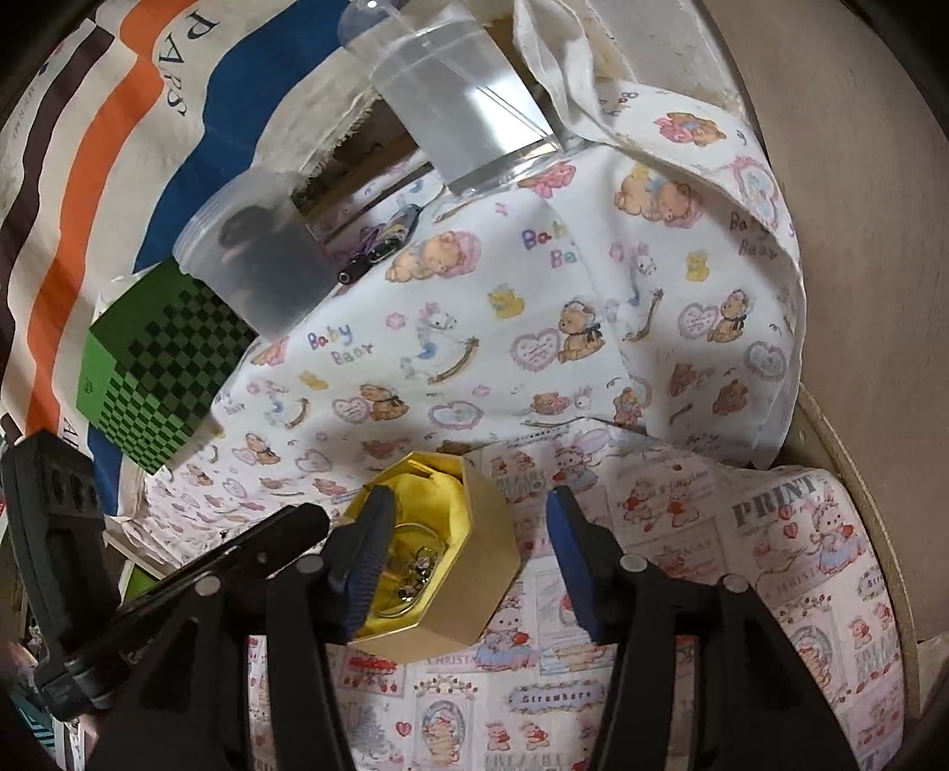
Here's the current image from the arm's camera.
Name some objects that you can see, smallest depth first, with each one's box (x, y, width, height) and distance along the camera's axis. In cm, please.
- yellow hexagonal box: [345, 452, 175, 212], 16.2 cm
- clear plastic container: [173, 168, 164, 173], 17.9 cm

